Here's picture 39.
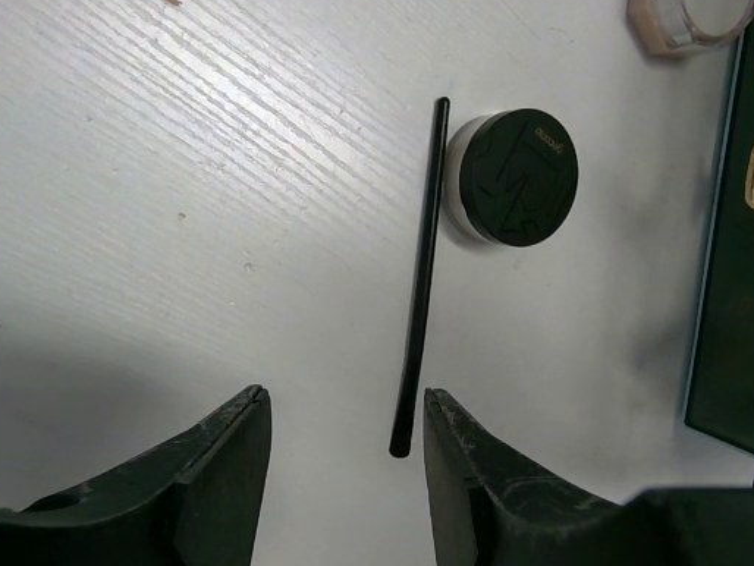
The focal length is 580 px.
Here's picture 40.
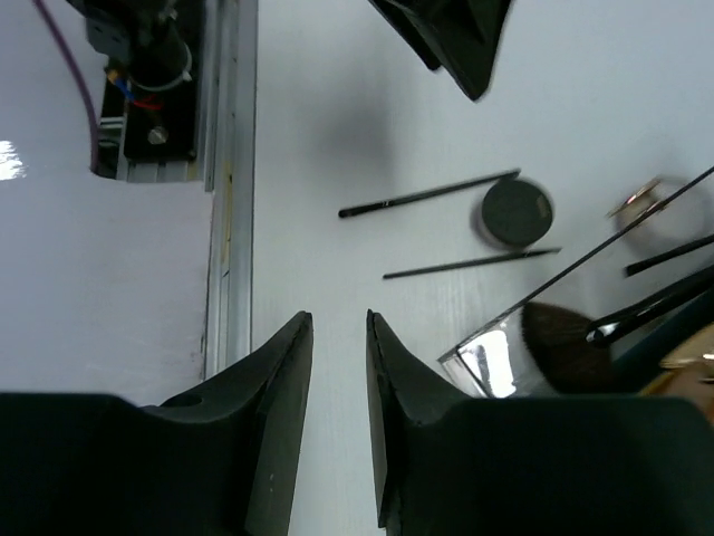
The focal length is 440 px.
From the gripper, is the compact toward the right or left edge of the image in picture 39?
right
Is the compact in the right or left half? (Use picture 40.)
right
